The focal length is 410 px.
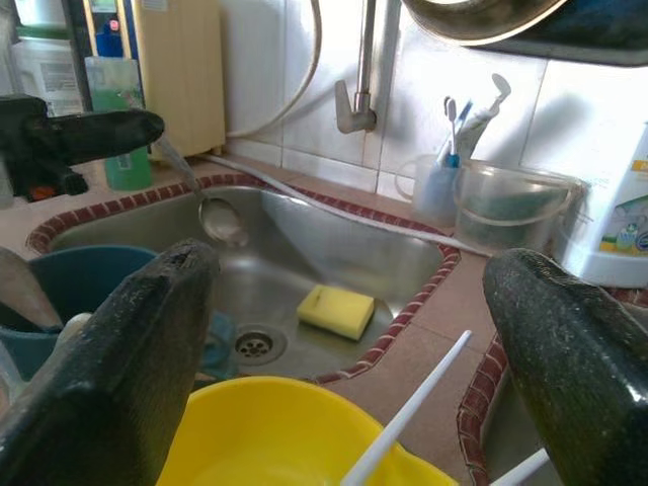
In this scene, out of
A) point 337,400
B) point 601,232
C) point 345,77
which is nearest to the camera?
point 337,400

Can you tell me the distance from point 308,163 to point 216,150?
7.00 inches

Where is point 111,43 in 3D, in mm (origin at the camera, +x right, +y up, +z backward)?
(-262, 244, -511)

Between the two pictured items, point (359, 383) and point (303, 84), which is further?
point (303, 84)

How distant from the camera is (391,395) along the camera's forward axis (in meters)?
0.264

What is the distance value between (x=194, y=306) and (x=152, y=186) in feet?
1.837

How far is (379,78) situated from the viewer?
0.569 meters

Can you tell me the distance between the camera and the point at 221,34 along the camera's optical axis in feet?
2.288

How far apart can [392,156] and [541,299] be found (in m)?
0.540

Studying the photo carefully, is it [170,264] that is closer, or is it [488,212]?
[170,264]

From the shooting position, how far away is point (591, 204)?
39.7 cm

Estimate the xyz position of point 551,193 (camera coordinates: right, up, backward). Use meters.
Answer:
(0.228, 0.044, -0.405)

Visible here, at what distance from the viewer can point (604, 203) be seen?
1.253 feet

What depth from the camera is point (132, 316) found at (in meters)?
0.063

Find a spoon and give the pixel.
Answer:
(219, 213)

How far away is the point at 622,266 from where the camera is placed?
397 millimetres

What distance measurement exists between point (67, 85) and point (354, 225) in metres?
0.621

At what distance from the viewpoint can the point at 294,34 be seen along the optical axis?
624 millimetres
